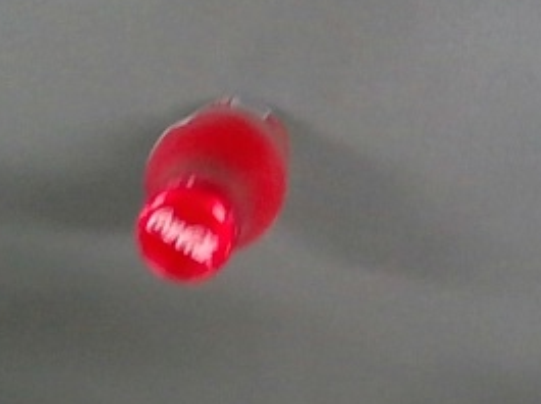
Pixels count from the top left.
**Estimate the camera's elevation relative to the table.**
396 mm.

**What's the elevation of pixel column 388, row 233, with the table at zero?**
0 mm.

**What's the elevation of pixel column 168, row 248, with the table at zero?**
172 mm.

